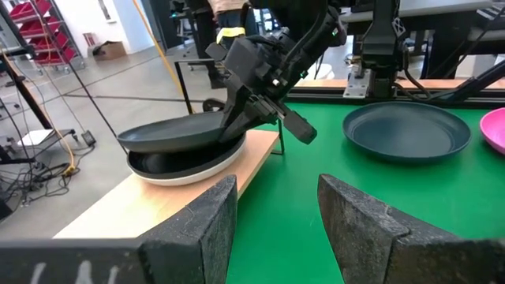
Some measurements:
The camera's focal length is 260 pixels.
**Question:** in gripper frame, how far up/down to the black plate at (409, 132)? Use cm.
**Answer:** 8 cm down.

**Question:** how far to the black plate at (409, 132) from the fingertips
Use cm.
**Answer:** 45 cm.

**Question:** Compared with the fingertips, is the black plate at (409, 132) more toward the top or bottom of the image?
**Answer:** Top.

